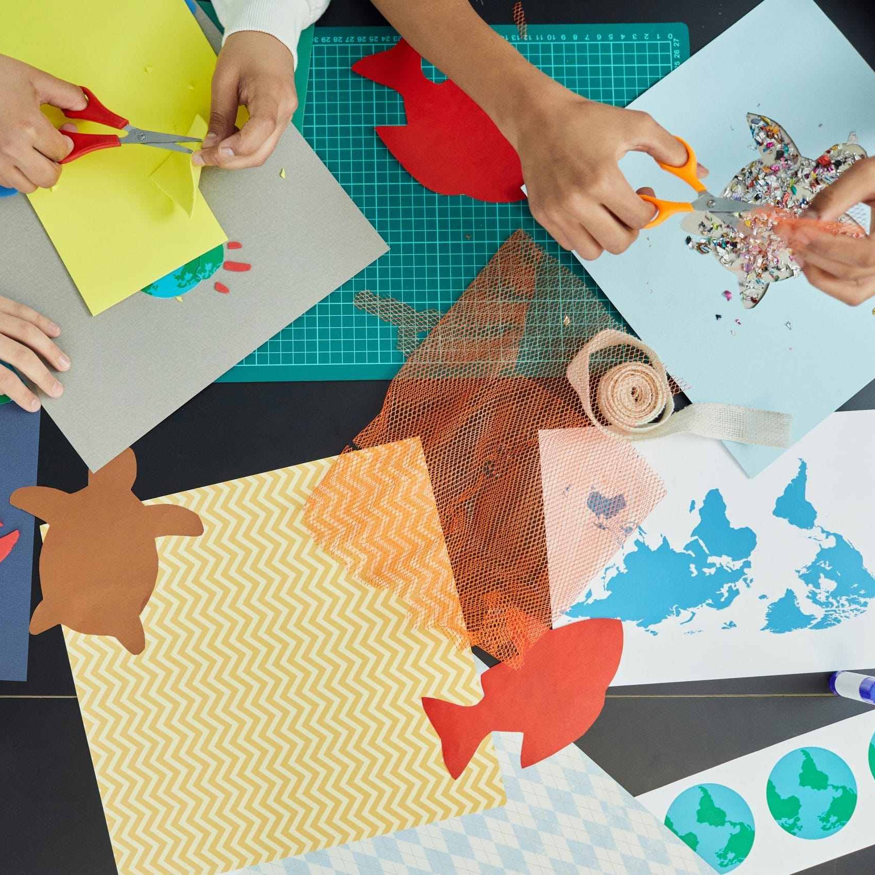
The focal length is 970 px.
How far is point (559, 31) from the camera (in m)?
0.778
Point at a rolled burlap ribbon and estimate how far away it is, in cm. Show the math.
Position in the image: (656, 408)
Edges: (566, 371), (788, 442)
Size in pixels = √((788 − 566)² + (442 − 371)²) = 233 px
Real size ≈ 18.0 cm
Distance from the camera = focal length × real size ÷ size in pixels = 970 × 18.0 ÷ 233 = 74.9 cm
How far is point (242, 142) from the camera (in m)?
0.702
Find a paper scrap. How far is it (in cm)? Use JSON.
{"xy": [833, 788], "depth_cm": 75.4}
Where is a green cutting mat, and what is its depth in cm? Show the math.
Position in the image: (419, 211)
Edges: (240, 381), (613, 24)
Size in pixels = √((613 − 240)² + (381 − 24)²) = 516 px
Real size ≈ 41.4 cm
Distance from the camera = focal length × real size ÷ size in pixels = 970 × 41.4 ÷ 516 = 77.8 cm
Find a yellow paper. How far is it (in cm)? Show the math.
Position in the image: (267, 695)
Edges: (80, 711), (477, 683)
Size in pixels = √((477 − 80)² + (711 − 683)²) = 398 px
Real size ≈ 31.1 cm
Distance from the camera = focal length × real size ÷ size in pixels = 970 × 31.1 ÷ 398 = 75.8 cm
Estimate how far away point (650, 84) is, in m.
0.775
